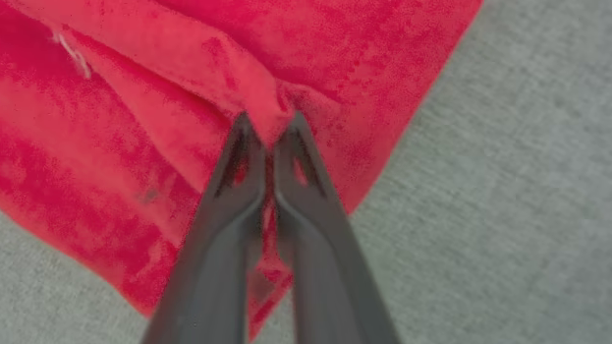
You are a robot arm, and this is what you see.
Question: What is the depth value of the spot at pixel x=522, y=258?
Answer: Approx. 14.2 centimeters.

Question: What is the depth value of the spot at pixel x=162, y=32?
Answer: Approx. 11.5 centimeters.

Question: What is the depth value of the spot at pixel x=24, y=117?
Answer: Approx. 12.8 centimeters.

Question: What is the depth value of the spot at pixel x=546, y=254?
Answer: Approx. 14.2 centimeters.

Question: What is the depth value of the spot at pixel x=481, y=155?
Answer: Approx. 13.4 centimeters.

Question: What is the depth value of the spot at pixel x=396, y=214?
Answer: Approx. 13.8 centimeters.

